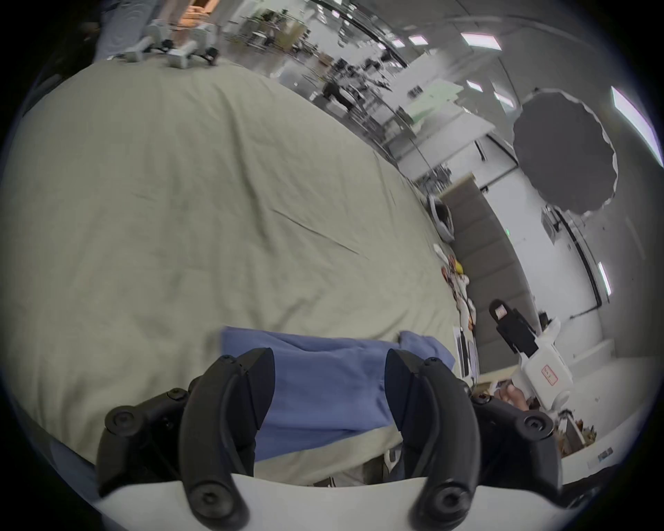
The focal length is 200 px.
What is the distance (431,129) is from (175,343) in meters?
4.081

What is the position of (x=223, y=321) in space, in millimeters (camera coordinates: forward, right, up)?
(173, -109, -55)

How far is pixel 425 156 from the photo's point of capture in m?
2.591

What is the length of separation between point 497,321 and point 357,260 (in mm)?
288

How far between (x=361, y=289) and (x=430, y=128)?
3880 millimetres

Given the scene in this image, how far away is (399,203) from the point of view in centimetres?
71.5

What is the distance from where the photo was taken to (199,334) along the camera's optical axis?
15.2cm

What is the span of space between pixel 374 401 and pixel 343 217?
0.339 meters

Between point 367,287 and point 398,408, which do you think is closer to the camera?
point 398,408

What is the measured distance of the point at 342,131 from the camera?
711 mm

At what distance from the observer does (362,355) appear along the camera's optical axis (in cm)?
23.8

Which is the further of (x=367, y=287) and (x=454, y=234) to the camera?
(x=454, y=234)

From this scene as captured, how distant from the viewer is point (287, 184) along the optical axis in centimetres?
32.6

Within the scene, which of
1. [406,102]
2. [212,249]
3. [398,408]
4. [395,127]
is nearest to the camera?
[398,408]

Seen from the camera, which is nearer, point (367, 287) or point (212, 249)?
point (212, 249)

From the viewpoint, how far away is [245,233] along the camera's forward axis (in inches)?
9.13

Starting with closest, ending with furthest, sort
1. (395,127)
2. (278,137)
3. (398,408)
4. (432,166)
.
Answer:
(398,408) → (278,137) → (432,166) → (395,127)

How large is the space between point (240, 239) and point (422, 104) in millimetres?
4406

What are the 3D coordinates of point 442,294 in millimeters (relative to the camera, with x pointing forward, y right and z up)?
(640, 405, -103)

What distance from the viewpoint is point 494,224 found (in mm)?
825

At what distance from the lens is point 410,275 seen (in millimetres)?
506

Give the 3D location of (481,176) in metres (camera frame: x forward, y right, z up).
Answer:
(6.158, 6.316, 3.800)

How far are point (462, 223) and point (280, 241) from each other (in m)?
1.140
